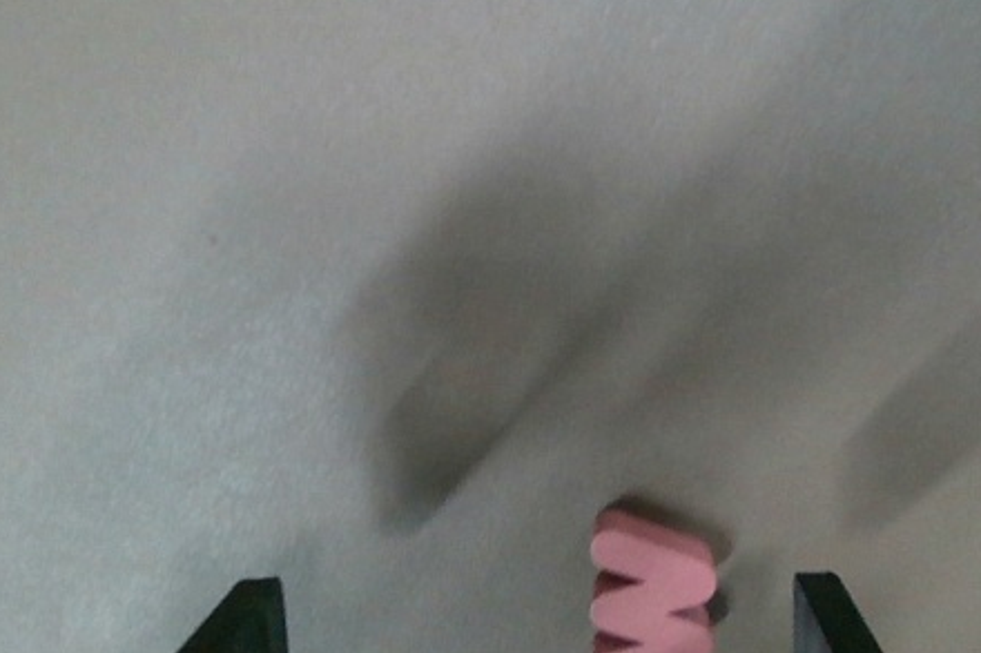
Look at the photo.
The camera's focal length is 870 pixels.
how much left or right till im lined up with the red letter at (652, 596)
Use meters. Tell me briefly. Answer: Probably 0.021 meters to the right.
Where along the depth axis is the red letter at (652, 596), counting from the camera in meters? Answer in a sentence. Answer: It's roughly 0.165 meters from the lens.
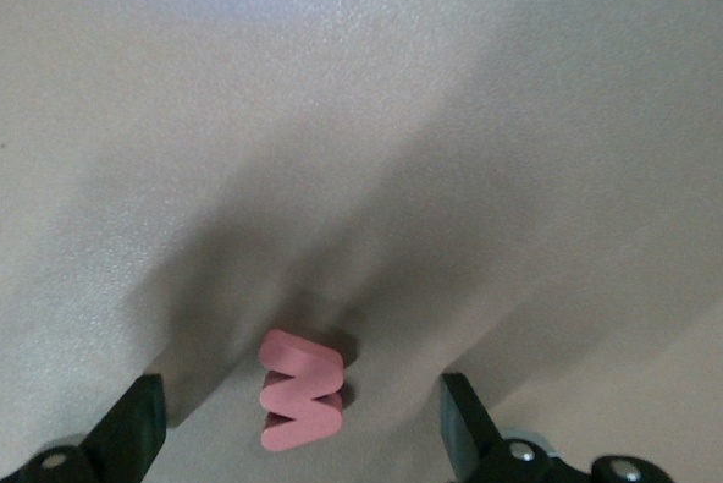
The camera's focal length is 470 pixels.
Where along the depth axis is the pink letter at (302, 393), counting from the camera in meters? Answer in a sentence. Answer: It's roughly 0.134 meters from the lens.
